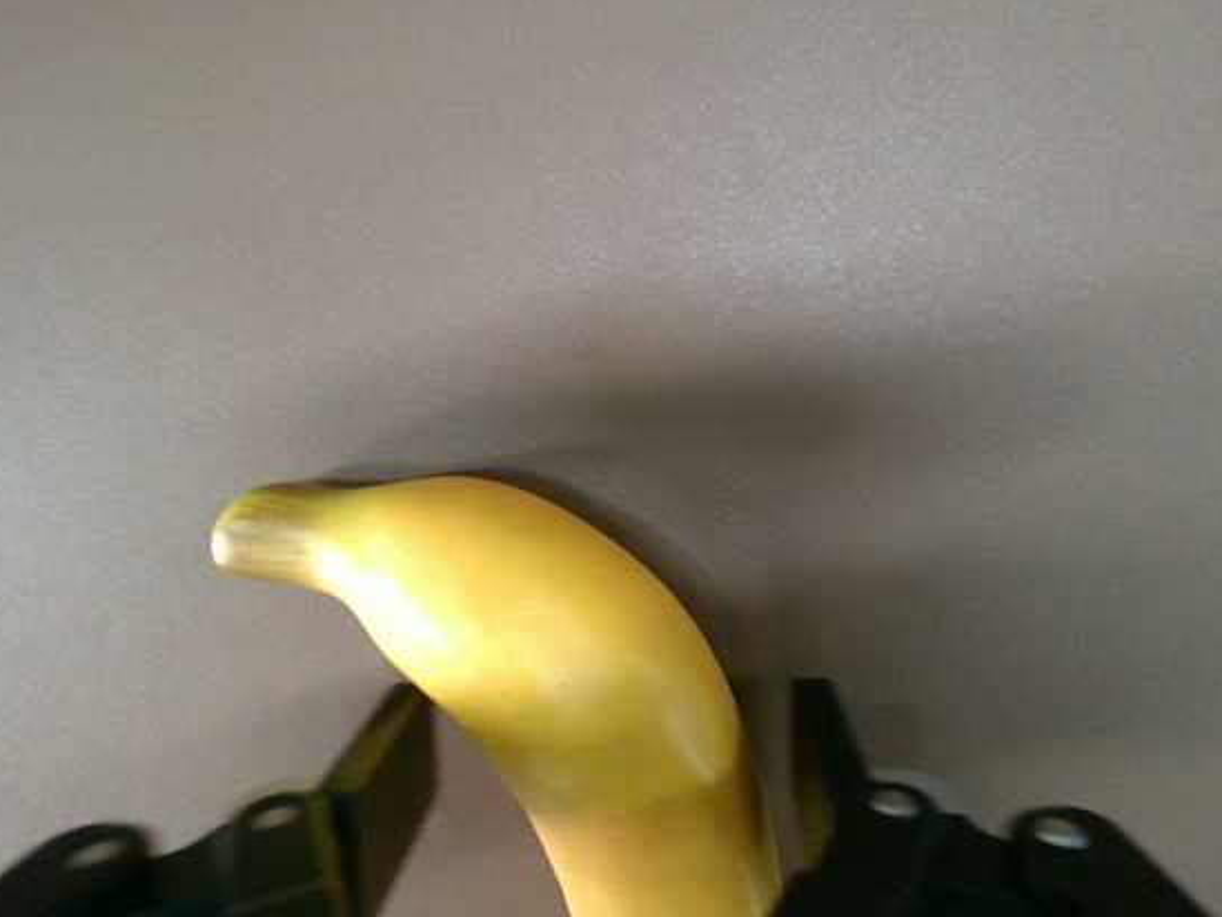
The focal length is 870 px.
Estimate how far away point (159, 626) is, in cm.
16.8
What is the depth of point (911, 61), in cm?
14.5
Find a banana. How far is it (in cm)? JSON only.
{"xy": [519, 617], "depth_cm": 13.0}
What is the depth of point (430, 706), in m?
0.155
